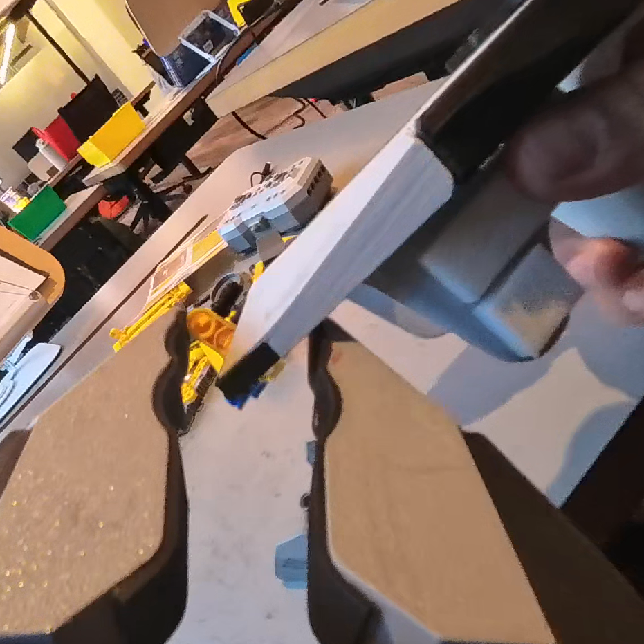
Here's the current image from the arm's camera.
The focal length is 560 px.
The surface at x=292, y=534 is how far from the camera, in centimeters? Return JSON.
=> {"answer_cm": 22.3}
distance from camera to the surface at x=574, y=461, in centimeters? Return JSON.
=> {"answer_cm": 18.1}
What is the distance between the camera and the surface at x=269, y=633, in centimeters? Return JSON.
=> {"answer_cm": 19.3}
What's the distance between the surface at x=269, y=633 and the surface at x=417, y=633, in centimeters? Return JSON.
=> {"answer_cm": 15.5}
